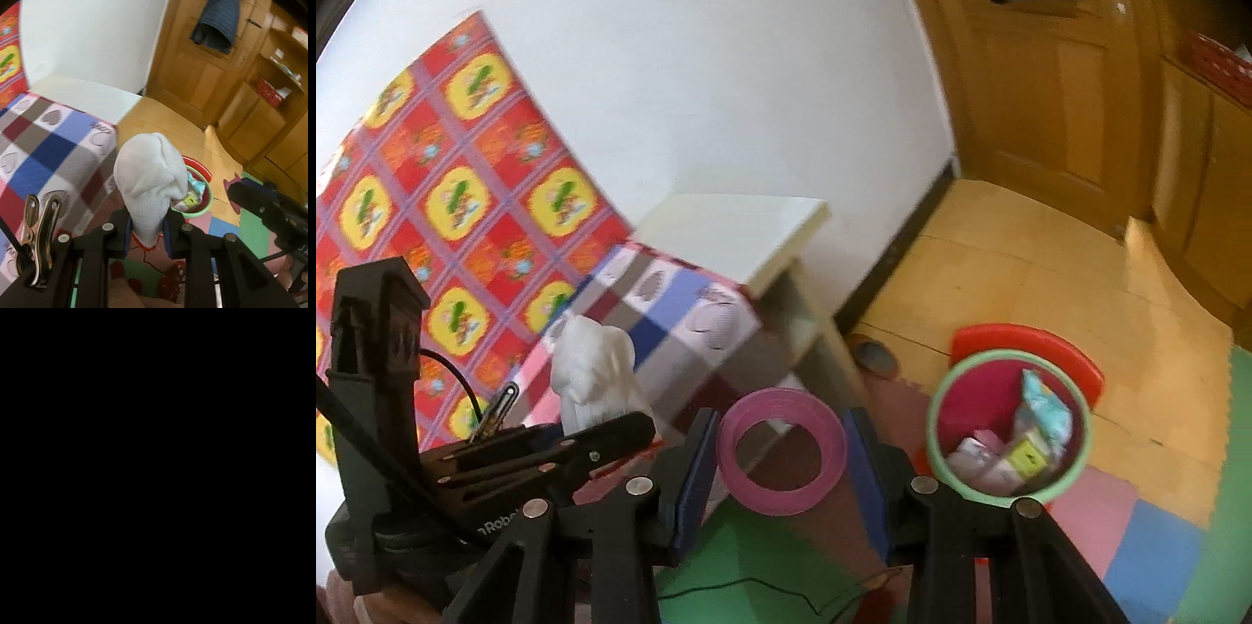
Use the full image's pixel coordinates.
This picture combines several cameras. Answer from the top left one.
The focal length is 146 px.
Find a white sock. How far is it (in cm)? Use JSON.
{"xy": [149, 180], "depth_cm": 7.8}
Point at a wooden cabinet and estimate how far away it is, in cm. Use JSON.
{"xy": [260, 101], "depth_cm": 85.9}
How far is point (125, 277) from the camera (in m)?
0.640
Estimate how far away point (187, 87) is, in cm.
131.7
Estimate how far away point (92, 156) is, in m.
0.245
